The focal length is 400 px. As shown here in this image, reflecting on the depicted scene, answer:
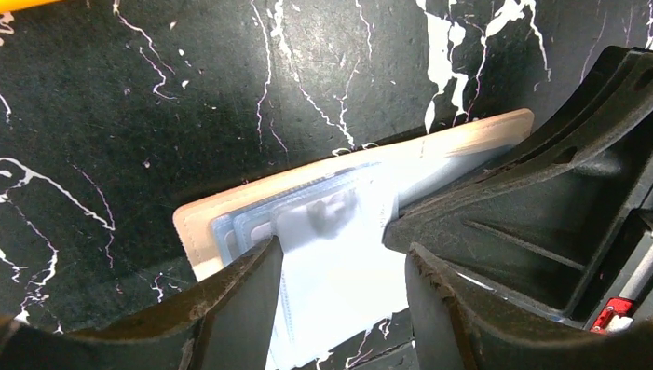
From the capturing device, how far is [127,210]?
0.452 feet

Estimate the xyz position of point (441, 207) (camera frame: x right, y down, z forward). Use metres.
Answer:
(0.047, 0.009, 0.164)

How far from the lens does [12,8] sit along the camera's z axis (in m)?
0.102

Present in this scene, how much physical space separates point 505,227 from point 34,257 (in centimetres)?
17.0

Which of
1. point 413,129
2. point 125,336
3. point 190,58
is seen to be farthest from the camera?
point 413,129

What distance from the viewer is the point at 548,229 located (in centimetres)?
15.4

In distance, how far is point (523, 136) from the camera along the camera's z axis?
0.628 feet

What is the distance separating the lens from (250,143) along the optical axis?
0.143 m

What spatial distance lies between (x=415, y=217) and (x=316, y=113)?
6.2 centimetres

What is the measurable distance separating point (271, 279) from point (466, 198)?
0.271 ft

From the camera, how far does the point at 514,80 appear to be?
17.7 cm

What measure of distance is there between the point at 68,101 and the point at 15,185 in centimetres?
3.1

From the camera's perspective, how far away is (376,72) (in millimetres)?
149

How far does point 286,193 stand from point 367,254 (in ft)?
0.175

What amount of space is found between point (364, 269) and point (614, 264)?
99mm

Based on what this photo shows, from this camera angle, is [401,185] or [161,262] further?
[401,185]

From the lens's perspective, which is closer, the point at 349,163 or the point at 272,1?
the point at 272,1

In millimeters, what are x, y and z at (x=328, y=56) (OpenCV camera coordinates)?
(1, -44, 138)

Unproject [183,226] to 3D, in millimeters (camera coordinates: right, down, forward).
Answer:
(-50, 15, 144)

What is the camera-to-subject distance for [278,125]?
5.67 inches

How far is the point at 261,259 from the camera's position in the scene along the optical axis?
0.118m

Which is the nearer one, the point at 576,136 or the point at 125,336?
the point at 125,336

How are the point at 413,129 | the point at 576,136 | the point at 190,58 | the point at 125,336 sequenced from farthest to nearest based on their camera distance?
1. the point at 413,129
2. the point at 576,136
3. the point at 190,58
4. the point at 125,336
